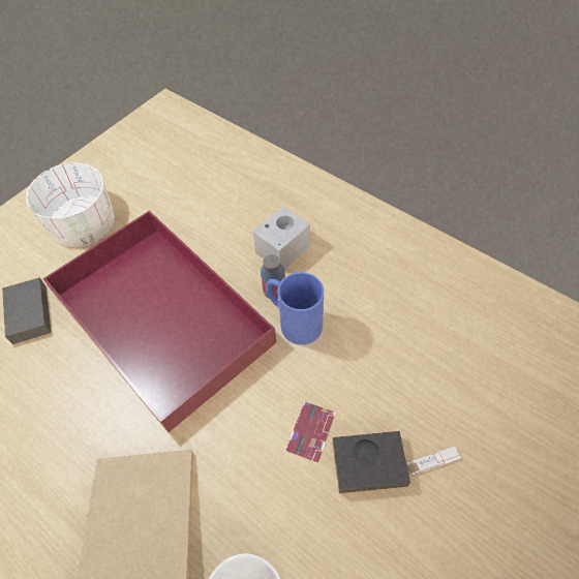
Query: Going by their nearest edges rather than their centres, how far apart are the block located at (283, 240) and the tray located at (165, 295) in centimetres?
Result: 10 cm
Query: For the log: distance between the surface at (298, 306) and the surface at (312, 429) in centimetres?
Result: 22 cm
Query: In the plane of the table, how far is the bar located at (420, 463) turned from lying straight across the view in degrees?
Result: 18 degrees
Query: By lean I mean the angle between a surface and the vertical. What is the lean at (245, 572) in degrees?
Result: 90 degrees
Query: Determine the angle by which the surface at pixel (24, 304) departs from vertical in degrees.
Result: 90 degrees
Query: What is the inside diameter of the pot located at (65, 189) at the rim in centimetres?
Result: 14 cm
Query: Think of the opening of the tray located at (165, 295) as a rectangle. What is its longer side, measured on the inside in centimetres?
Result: 36 cm
